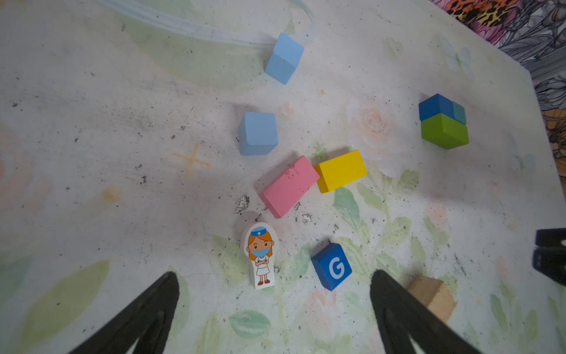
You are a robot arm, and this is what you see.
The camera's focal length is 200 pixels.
1. Planning a pinch grasp on the yellow brick seen at (339, 171): how wide is it? Tell me briefly.
Something like 29 millimeters.
2. What's your best estimate of how long the pink brick seen at (281, 194) is? Tell me briefly.
Roughly 62 millimeters at its longest.
3. Estimate the pink brick seen at (281, 194)'s real width, not how big it looks in the image. Tell me briefly.
Just about 29 millimeters.
4. For this image, determine the depth of the green block seen at (443, 130). Answer in a sentence.
It's 285 millimeters away.
5. From this photo, how wide is the dark blue cube seen at (333, 268)? Answer in a sentence.
I'd put it at 33 millimeters.
6. what is distance of the yellow brick seen at (339, 171) to the camera
Answer in a sentence.
I'd estimate 220 millimeters.
